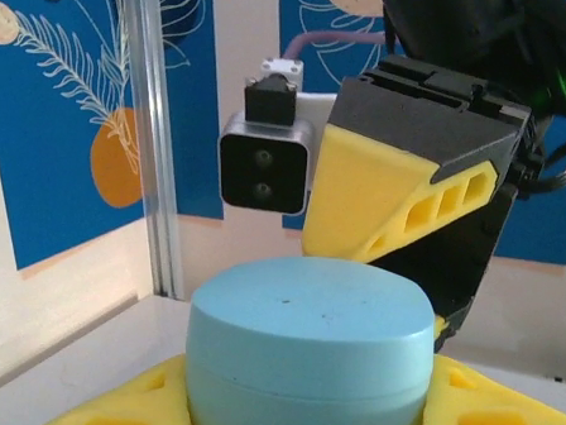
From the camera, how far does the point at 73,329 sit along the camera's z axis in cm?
76.4

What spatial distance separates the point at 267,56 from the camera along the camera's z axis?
745mm

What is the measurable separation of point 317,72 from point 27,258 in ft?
1.562

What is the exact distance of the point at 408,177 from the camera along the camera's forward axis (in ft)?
0.417

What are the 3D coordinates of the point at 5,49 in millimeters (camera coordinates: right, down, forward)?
(-341, -200, 617)

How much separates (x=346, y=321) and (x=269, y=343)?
1.2 centimetres

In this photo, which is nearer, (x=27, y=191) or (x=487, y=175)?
(x=487, y=175)

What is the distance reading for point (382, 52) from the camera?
2.198 feet

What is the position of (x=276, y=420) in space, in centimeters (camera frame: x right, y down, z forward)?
(-0.1, 2.7, 6.5)

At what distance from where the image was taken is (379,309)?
0.078 meters

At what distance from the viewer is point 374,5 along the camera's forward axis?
2.165 ft

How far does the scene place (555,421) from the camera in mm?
65

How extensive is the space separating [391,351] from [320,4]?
69.8 centimetres

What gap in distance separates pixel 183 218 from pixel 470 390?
33.44 inches

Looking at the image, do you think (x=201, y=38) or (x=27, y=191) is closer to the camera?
(x=27, y=191)

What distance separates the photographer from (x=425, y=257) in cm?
20.7

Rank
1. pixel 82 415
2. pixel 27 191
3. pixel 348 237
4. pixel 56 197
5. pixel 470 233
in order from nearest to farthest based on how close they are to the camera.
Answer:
pixel 82 415, pixel 348 237, pixel 470 233, pixel 27 191, pixel 56 197

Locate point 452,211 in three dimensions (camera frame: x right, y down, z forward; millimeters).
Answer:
(50, 0, 143)

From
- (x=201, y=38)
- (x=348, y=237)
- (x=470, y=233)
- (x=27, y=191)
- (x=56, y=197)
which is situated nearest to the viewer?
(x=348, y=237)

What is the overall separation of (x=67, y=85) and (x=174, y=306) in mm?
378

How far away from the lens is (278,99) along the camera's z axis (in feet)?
0.709

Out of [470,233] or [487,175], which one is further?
[470,233]

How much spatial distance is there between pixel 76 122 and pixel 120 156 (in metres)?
0.102
